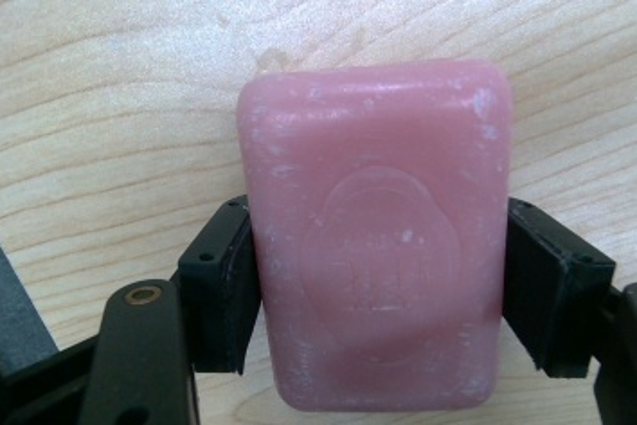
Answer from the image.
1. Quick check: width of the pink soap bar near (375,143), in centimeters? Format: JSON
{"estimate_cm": 4.8}
